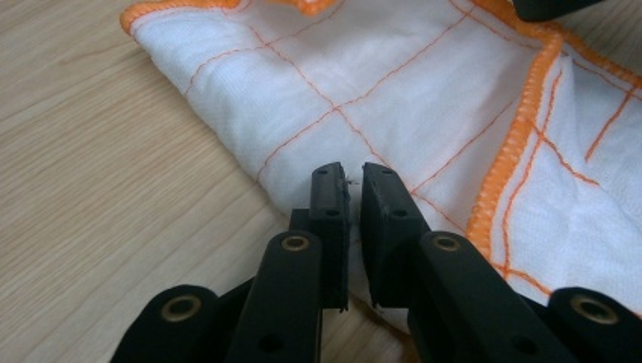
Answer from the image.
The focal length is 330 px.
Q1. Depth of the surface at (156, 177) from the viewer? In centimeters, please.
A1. 12

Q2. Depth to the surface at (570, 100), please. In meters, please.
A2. 0.13

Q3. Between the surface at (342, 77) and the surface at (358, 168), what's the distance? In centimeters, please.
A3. 5

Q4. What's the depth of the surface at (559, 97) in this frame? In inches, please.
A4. 5

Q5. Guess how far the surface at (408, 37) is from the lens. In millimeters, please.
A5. 149

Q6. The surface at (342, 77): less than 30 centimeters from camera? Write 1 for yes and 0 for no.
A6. 1

